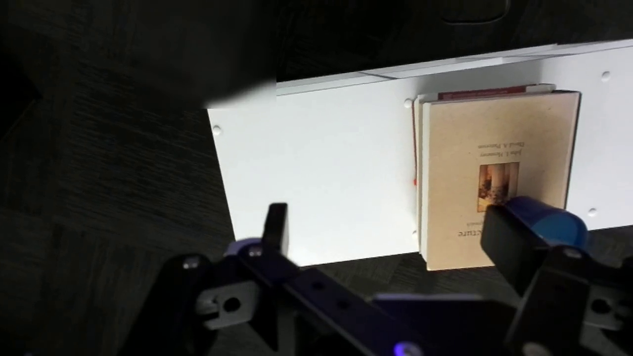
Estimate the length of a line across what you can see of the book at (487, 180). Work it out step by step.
Real span ≈ 19.7 cm
Edges: (422, 180), (568, 181)
Span in the image = √((568 - 422)² + (181 - 180)²) = 146 px
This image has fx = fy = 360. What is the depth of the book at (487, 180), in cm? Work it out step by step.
Distance = focal length × real span / span in the image = 360 × 19.7 / 146 = 48.6 cm
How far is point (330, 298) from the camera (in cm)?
8.7
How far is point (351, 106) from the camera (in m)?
0.556
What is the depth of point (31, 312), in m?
1.409
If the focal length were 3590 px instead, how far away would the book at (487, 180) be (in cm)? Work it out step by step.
Distance = focal length × real span / span in the image = 3590 × 19.7 / 146 = 484.4 cm
